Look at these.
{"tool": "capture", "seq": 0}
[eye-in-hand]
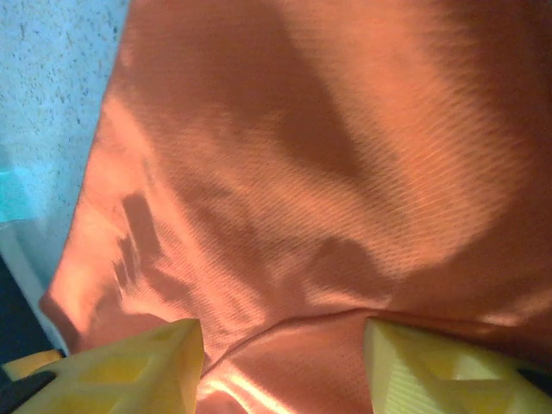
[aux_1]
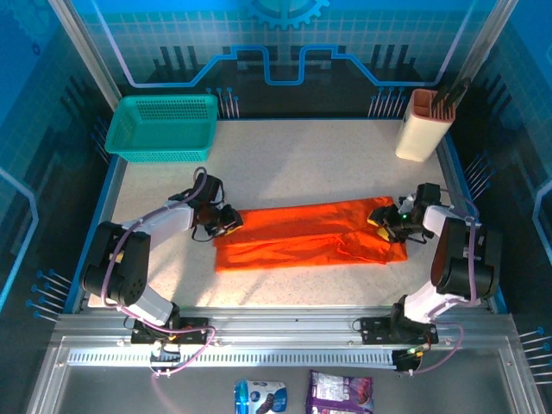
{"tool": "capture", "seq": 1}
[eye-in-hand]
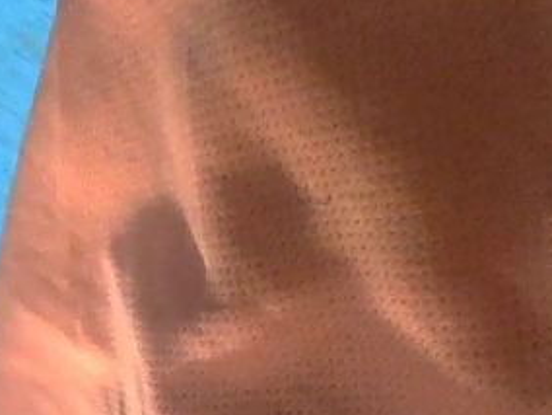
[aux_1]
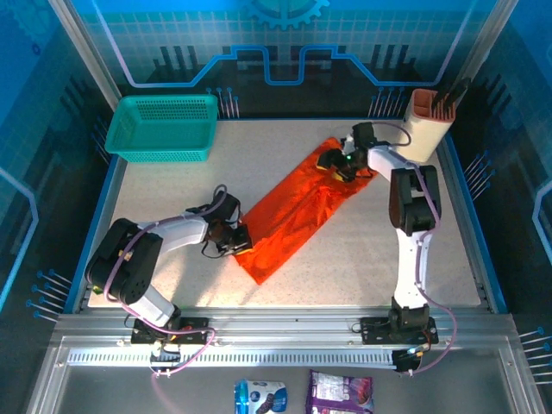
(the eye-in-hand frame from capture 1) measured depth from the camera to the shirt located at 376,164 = 0.099 m
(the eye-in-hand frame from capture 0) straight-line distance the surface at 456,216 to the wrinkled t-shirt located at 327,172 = 0.030 m
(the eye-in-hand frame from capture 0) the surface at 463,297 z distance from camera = 0.075 m
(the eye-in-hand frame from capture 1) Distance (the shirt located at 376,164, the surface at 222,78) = 0.030 m
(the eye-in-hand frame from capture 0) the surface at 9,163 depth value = 0.332 m
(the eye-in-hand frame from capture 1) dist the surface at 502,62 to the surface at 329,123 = 0.025 m
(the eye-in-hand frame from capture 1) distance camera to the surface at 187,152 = 0.124 m
